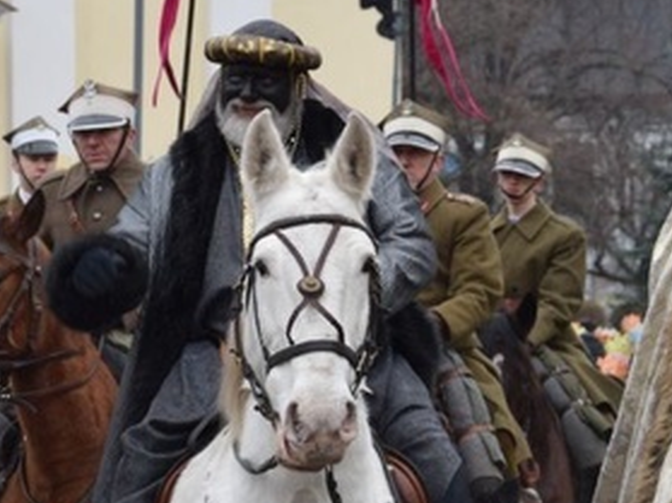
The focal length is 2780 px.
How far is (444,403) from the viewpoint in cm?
1121

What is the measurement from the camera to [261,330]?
7.33 metres

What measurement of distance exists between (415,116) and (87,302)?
528 cm

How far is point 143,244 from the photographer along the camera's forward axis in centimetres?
834

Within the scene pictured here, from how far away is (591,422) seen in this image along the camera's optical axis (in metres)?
14.8

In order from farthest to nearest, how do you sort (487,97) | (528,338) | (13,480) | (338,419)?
(487,97)
(528,338)
(13,480)
(338,419)

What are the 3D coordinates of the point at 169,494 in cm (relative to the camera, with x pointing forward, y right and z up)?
(808, -48, -71)

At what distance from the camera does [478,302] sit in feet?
39.5

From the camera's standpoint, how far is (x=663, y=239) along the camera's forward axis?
28.7 ft

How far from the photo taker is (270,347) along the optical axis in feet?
23.9

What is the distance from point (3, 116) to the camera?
43007 mm

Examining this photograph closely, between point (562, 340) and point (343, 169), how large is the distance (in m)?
7.71

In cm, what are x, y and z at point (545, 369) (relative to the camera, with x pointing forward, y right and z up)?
(1484, 112, -63)

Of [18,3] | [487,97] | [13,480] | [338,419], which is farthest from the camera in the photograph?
[487,97]

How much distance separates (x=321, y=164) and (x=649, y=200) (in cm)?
5257

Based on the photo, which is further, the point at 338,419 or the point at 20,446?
the point at 20,446

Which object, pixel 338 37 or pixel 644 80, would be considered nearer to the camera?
pixel 338 37

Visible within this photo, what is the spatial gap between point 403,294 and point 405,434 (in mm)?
489

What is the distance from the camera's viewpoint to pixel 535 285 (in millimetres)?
15097

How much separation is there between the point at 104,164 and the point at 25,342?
2.88 meters

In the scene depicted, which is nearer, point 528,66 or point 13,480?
point 13,480

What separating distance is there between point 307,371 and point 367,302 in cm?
39

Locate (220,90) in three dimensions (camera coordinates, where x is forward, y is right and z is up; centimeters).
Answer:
(839, -35, 49)
